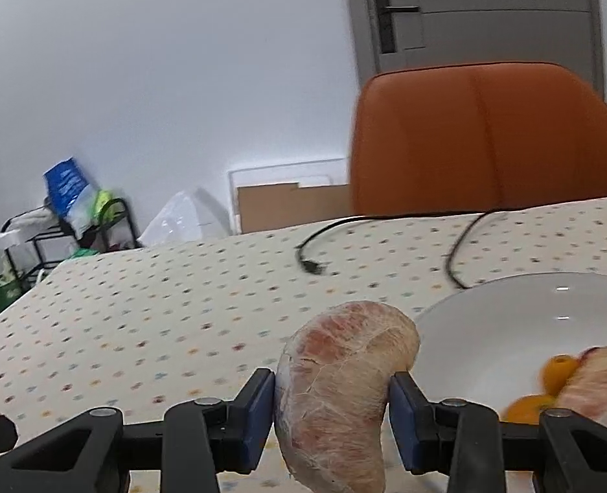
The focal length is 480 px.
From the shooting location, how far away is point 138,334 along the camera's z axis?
40.1 cm

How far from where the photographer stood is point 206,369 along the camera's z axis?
33.8 cm

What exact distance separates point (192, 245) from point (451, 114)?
0.39m

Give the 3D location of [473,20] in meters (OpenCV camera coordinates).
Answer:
(0.573, -0.787, 1.467)

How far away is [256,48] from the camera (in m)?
1.66

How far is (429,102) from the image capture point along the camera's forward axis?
2.089ft

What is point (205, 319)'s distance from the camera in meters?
0.41

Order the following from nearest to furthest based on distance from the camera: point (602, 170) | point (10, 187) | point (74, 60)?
point (602, 170), point (74, 60), point (10, 187)

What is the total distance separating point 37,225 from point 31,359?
1.79 meters

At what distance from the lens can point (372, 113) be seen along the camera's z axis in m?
0.61

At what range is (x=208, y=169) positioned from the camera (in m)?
1.87

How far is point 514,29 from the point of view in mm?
1448

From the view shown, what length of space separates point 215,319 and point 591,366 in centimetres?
29.5

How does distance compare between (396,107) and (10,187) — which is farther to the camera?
(10,187)

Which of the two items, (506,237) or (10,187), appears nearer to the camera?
(506,237)

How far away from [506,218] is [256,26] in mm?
1423

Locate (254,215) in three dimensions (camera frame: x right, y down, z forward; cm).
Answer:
(-18.6, -11.8, 182.2)

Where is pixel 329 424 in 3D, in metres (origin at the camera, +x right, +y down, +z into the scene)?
(0.006, 0.044, 0.113)

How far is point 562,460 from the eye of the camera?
67mm

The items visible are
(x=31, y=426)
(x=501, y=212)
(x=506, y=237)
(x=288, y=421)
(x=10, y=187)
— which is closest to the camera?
(x=288, y=421)

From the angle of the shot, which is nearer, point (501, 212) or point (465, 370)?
point (465, 370)

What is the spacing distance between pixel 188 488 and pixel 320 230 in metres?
0.46

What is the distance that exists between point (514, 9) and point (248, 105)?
102.5 cm
